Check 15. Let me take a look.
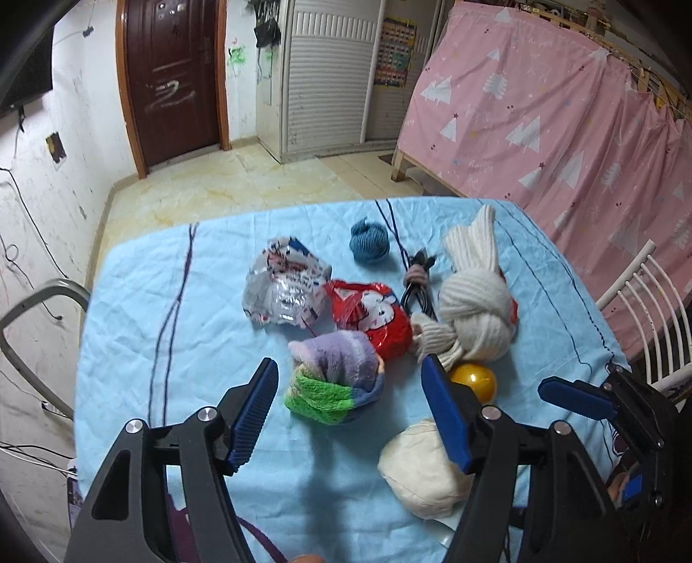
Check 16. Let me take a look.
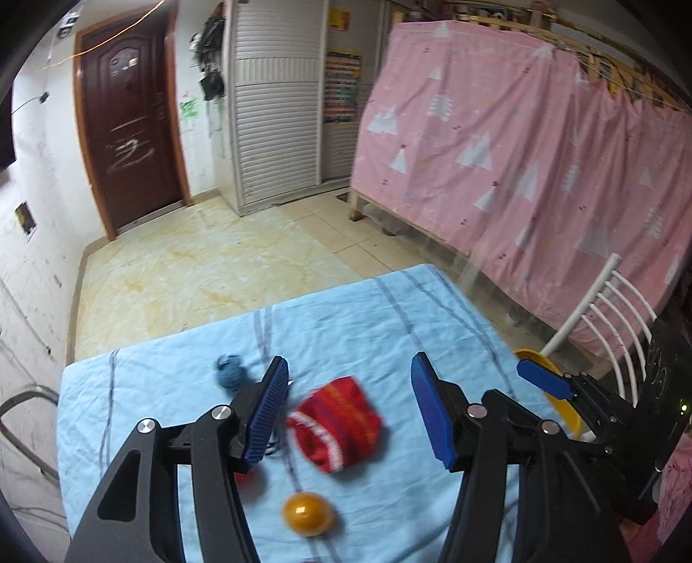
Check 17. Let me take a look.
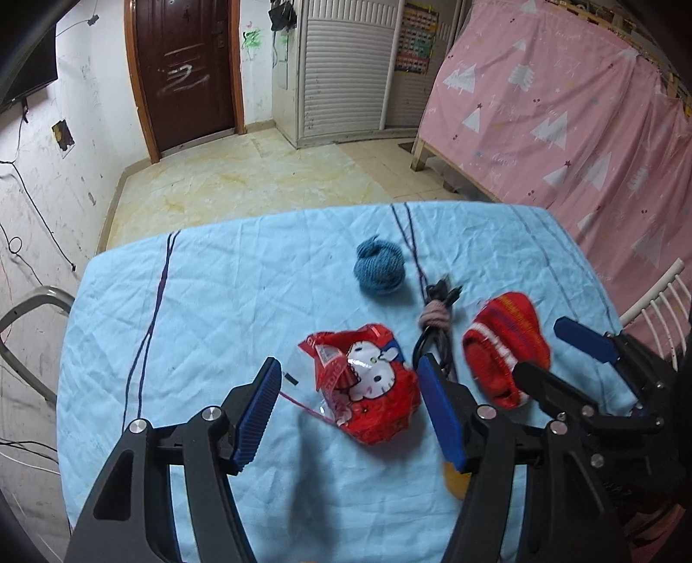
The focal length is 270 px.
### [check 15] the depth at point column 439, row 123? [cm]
Roughly 130.5 centimetres from the viewpoint.

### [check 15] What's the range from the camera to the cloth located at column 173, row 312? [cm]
Close to 17.6 centimetres.

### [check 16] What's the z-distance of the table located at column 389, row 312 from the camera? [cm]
Roughly 31.7 centimetres from the viewpoint.

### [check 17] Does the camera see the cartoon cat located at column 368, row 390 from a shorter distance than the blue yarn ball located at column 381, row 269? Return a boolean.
true

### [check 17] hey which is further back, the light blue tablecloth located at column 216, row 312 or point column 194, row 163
Point column 194, row 163 is the more distant one.

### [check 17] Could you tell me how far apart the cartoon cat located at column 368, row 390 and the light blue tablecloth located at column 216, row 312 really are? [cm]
That's roughly 11.1 centimetres.

